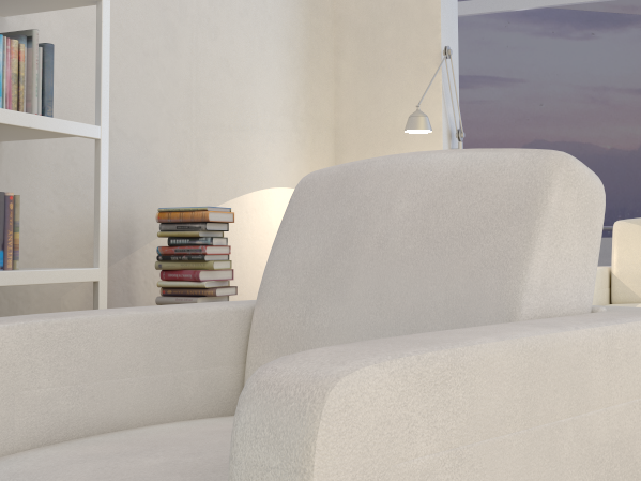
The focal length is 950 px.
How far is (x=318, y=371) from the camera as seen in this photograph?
950mm

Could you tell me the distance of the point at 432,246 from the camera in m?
1.57

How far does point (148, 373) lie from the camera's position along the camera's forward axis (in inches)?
67.0

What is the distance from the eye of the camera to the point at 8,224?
2.87m

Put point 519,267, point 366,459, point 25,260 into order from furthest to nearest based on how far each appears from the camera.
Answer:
point 25,260 → point 519,267 → point 366,459

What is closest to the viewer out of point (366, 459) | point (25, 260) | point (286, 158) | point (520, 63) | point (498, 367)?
point (366, 459)

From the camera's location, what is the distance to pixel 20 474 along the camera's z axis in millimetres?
1361

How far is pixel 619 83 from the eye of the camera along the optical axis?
43.0ft

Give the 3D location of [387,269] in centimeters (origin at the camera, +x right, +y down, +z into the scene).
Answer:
(12, 5, 162)

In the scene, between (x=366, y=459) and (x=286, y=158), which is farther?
(x=286, y=158)

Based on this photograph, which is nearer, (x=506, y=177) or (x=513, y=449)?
(x=513, y=449)

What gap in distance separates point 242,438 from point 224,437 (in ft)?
1.75

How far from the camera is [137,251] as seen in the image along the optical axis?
409 cm

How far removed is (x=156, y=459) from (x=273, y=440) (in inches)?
18.6

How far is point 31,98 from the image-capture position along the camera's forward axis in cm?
296

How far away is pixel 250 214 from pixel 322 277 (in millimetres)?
3269

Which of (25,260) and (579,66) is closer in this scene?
(25,260)

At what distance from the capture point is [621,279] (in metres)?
5.16

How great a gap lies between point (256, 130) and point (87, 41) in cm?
138

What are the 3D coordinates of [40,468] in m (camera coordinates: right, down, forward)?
(-0.39, 0.32, 1.37)

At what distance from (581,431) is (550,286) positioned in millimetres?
279

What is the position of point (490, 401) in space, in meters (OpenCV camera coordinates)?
(0.20, 0.18, 1.09)

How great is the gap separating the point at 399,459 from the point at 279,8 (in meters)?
4.57
